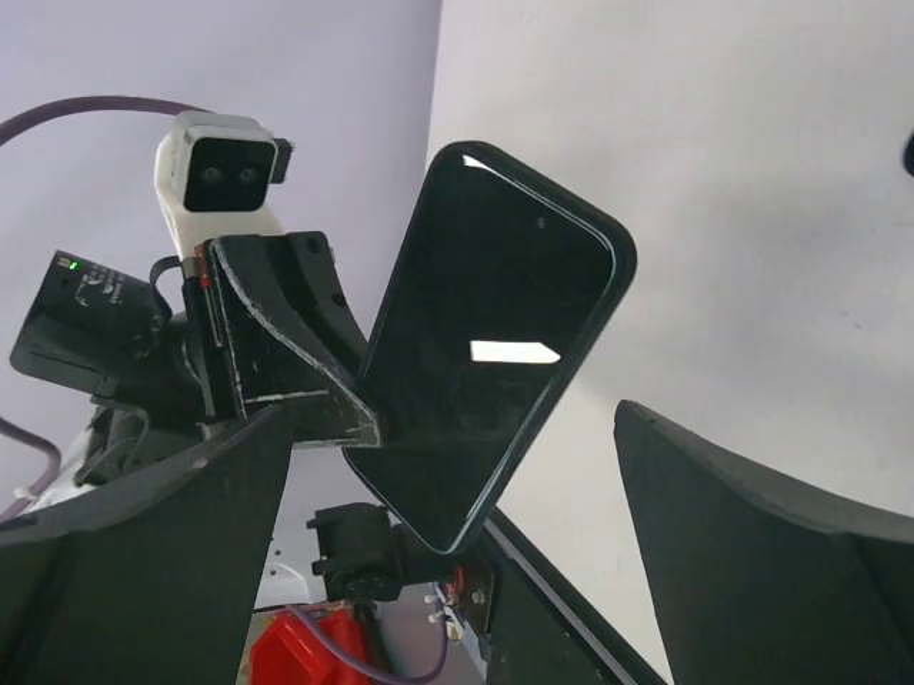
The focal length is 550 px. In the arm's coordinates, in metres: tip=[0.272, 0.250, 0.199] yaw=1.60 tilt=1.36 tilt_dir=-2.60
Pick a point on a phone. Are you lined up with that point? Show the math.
Phone: pixel (511, 271)
Where the gripper would land if lowered straight down: (890, 414)
Gap right in the picture ≈ -0.010 m
Gap up in the picture ≈ 0.044 m
Picture right, in the arm's axes = (cos(yaw), sin(yaw)) = (cos(1.60), sin(1.60)) = (-0.029, 1.000)
Picture up, in the arm's axes = (-sin(yaw), cos(yaw)) = (-1.000, -0.029)
Move = gap right · picture right + gap up · picture up = -0.010 · (-0.029, 1.000) + 0.044 · (-1.000, -0.029) = (-0.044, -0.011) m
New position = tip + move = (0.272, 0.250) + (-0.044, -0.011) = (0.228, 0.239) m
Distance to move = √((-0.044)² + (-0.011)²) = 0.045 m
Lined up (within 0.02 m)? 0.045 ≥ 0.02, so no
